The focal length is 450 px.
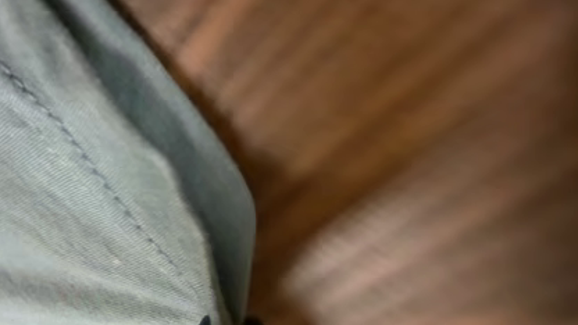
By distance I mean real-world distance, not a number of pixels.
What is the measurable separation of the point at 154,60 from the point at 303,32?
0.025 m

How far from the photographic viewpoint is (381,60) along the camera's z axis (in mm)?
64

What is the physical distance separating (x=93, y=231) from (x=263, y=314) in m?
0.041

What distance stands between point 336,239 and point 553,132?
0.037 meters

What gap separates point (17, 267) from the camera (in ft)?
0.322

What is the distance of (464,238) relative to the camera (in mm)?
79

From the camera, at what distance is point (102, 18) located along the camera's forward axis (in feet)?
0.227

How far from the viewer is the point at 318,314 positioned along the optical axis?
96 mm

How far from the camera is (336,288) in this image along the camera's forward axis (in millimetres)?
90

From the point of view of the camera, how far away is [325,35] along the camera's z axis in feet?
0.208

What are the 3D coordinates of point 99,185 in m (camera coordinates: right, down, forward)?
(-0.037, 0.004, 0.084)

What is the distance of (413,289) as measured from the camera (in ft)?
0.287

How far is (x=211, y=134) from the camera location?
76 millimetres

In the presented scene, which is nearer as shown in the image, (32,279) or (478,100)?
(478,100)

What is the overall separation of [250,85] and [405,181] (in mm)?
29

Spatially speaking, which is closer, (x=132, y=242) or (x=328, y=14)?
(x=328, y=14)

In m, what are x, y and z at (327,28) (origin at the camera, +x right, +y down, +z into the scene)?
(0.005, -0.018, 0.063)

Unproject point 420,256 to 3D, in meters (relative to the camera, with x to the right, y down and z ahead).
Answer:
(0.023, 0.017, 0.083)

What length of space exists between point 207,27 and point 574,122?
52 mm
